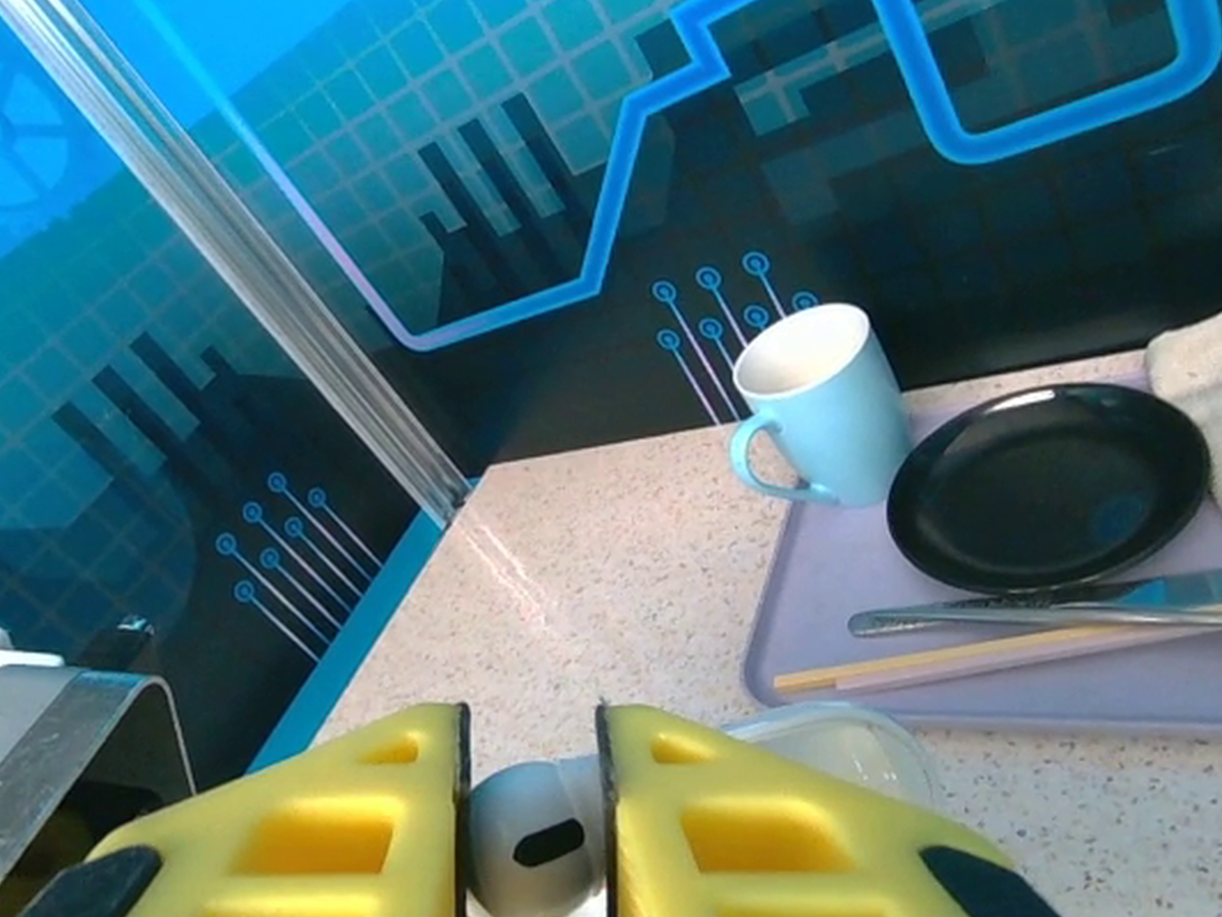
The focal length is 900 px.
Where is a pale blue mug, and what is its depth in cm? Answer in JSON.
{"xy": [830, 401], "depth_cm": 49.4}
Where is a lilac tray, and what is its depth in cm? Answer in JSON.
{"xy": [823, 578], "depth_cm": 51.8}
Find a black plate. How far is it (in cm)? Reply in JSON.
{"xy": [1048, 483], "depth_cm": 46.6}
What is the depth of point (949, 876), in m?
0.06
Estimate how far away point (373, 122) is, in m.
0.67
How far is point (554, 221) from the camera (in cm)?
65.5
